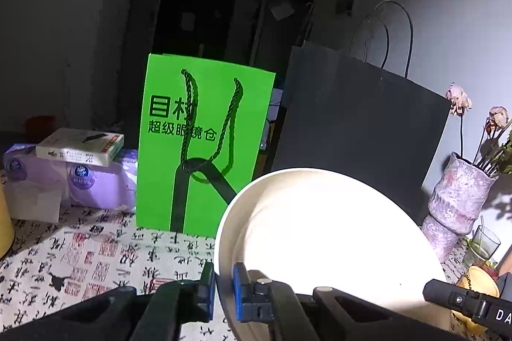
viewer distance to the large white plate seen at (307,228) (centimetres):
21.8
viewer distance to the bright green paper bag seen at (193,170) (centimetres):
39.8
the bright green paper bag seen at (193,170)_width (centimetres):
17.0
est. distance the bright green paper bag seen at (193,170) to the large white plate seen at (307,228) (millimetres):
224
